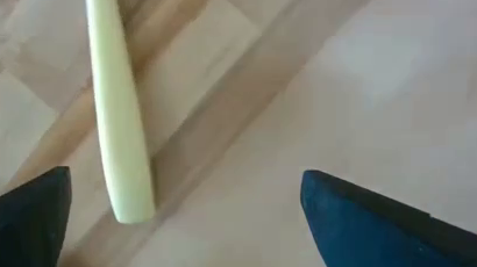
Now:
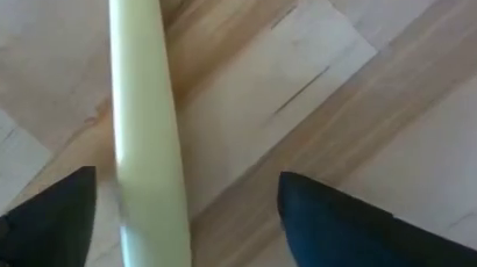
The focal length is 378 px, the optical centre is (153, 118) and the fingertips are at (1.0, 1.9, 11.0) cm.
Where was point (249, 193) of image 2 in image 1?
[190, 133]
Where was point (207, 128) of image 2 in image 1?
[157, 91]
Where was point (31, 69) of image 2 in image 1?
[43, 57]
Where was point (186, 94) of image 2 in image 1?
[142, 69]
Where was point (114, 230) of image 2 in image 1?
[101, 166]
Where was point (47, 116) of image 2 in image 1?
[53, 87]
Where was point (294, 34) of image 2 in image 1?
[207, 23]
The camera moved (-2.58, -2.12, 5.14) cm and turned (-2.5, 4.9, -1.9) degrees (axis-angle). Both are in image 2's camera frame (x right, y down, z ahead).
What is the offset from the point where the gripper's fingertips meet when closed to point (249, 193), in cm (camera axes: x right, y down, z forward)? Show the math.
Same point in image 1: (190, 133)
Lens distortion: small
Corrected for the turn = (190, 133) rotated by (2.5, -4.9, 1.9) degrees = (157, 117)
Parallax in x = 157 − 249 = -92 px
Pixels from centre = 157 − 153 = 4 px
Depth = (focal length × move right − pixels from centre × move ahead) / parallax = (378 × (-2.58) − 4 × 5.14) / (-92) = (-975.24 − 20.56) / (-92) = -995.8 / (-92) = 10.8 cm
Right of the camera = (x − centre x) × depth / focal length = (249 − 153) × 10.8 / 378 = 2.7 cm
Down from the camera = (y − centre y) × depth / focal length = (193 − 118) × 10.8 / 378 = 2.1 cm
From the fingertips = (right, down, depth) − fingertips = (2.7, 2.1, 10.8) − (1.0, 1.9, 11.0) = (1.7, 0.2, -0.2) cm
Between the fingers? yes
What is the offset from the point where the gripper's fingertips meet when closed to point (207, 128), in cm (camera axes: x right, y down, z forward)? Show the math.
Same point in image 1: (157, 91)
Lens distortion: small
Corrected for the turn = (157, 91) rotated by (2.5, -4.9, 1.9) degrees = (126, 74)
Parallax in x = 126 − 207 = -81 px
Pixels from centre = 126 − 153 = -27 px
Depth = (focal length × move right − pixels from centre × move ahead) / parallax = (378 × (-2.58) − (-27) × 5.14) / (-81) = (-975.24 − (-138.78)) / (-81) = -836.46 / (-81) = 10.3 cm
Right of the camera = (x − centre x) × depth / focal length = (207 − 153) × 10.3 / 378 = 1.5 cm
Down from the camera = (y − centre y) × depth / focal length = (128 − 118) × 10.3 / 378 = 0.3 cm
From the fingertips = (right, down, depth) − fingertips = (1.5, 0.3, 10.3) − (1.0, 1.9, 11.0) = (0.5, -1.6, -0.7) cm
Between the fingers? maybe
